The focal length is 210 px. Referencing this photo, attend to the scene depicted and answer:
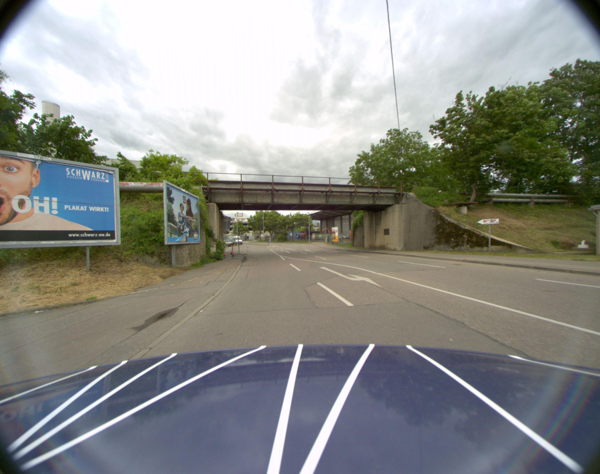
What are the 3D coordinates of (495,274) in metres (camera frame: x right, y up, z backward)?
(7.97, -1.46, -8.64)

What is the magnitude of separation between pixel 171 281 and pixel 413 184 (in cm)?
3220

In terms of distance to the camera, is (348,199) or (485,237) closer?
(485,237)

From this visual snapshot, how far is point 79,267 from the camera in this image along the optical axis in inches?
293

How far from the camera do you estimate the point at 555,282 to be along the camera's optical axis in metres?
7.05

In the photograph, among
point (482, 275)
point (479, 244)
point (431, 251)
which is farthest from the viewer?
point (431, 251)

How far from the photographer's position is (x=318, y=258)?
18476mm

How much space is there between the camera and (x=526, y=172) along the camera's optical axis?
16262mm

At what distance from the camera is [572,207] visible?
71.1 feet

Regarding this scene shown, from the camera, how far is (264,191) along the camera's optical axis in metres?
16.8

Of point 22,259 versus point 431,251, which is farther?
point 431,251

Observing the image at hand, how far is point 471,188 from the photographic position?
18.5m

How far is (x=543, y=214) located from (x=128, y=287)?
31016 mm

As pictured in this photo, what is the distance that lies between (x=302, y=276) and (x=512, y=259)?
12.7 metres

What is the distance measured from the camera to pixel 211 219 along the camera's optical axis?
15660 mm

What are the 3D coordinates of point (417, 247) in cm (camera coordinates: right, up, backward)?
(1018, -69, -1843)

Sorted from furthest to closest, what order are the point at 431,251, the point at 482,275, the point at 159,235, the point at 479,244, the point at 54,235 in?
the point at 431,251
the point at 479,244
the point at 159,235
the point at 482,275
the point at 54,235

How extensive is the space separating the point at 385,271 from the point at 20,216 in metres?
13.4

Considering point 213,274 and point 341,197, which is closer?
point 213,274

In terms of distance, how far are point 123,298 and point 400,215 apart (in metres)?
20.6

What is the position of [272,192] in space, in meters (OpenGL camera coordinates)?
(-2.40, 3.86, -17.37)

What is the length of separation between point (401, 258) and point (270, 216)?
60.6m

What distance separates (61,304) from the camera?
551cm
